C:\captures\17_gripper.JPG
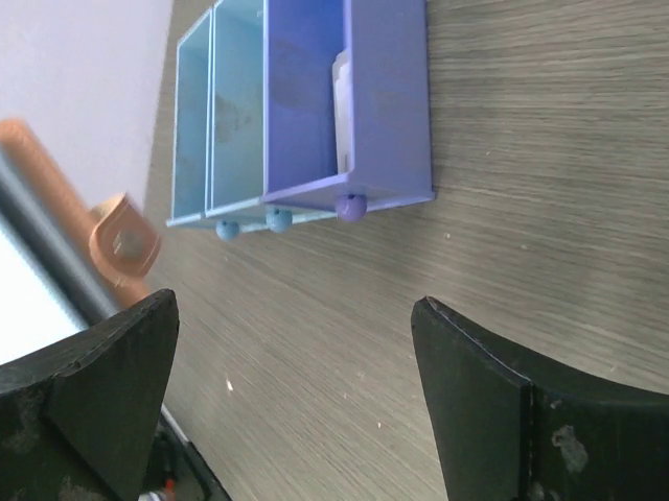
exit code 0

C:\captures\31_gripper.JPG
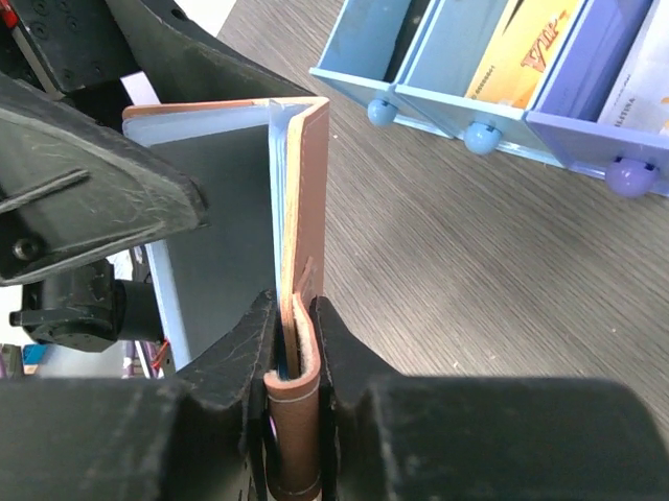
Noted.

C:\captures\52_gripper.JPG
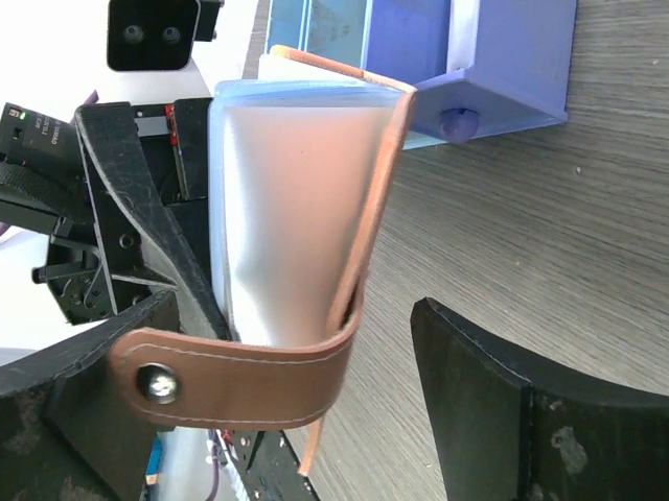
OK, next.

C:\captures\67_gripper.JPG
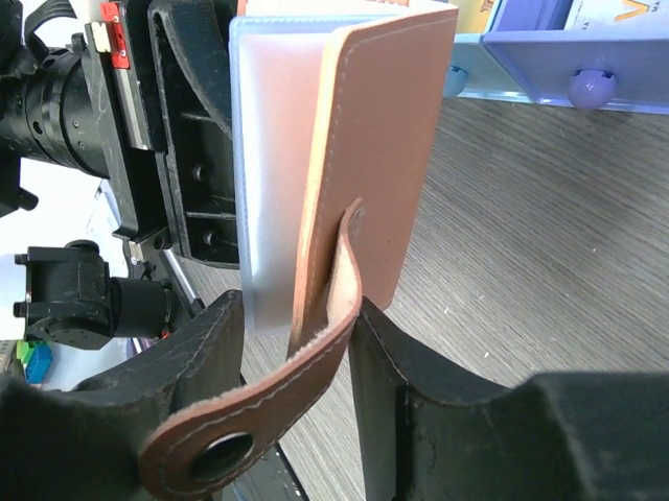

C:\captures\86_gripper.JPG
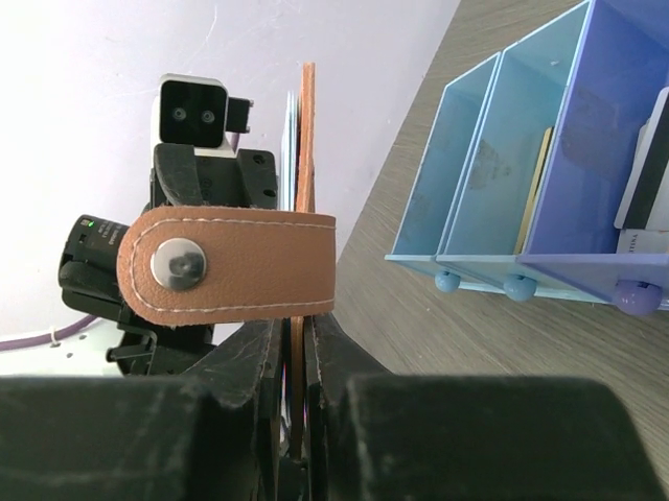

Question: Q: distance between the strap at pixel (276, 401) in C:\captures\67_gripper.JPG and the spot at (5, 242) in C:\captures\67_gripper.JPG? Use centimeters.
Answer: Approximately 74.2 cm.

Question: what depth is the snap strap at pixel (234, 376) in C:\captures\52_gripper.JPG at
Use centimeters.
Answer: Approximately 9.9 cm.

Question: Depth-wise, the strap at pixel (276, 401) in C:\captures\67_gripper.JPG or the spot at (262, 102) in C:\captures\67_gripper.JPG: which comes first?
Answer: The strap at pixel (276, 401) in C:\captures\67_gripper.JPG.

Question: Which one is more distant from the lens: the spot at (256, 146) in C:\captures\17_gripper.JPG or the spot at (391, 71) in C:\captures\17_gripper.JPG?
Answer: The spot at (256, 146) in C:\captures\17_gripper.JPG.

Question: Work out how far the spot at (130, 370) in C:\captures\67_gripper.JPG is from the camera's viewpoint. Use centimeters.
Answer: Approximately 8.1 cm.

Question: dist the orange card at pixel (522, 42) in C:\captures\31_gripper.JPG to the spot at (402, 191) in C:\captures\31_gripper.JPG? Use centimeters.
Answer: Approximately 11.5 cm.

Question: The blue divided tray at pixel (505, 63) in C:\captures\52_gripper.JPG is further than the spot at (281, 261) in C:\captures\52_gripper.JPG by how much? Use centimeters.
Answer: Approximately 6.0 cm.

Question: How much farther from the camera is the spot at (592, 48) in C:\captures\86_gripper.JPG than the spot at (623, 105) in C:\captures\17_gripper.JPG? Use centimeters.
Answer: 6.1 cm.

